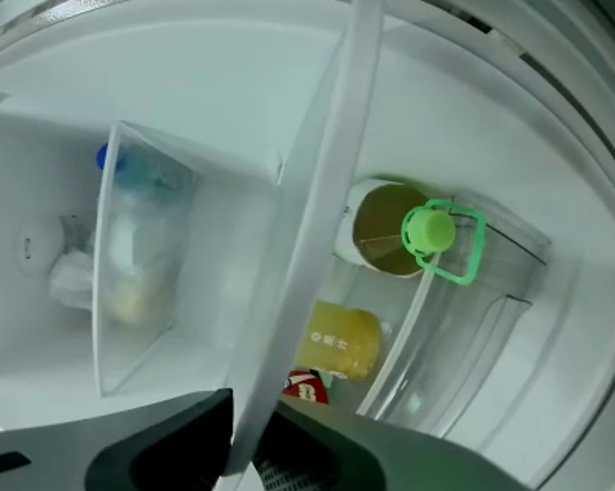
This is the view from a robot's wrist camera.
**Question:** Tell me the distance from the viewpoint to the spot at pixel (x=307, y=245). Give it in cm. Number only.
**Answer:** 6.7

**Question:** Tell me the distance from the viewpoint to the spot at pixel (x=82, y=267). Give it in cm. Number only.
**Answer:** 27.6

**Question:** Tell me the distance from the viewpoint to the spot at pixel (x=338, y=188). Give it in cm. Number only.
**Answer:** 6.8

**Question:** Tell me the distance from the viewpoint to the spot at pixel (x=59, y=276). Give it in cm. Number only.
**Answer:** 25.4

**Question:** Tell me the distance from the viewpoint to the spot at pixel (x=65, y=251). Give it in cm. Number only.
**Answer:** 27.3

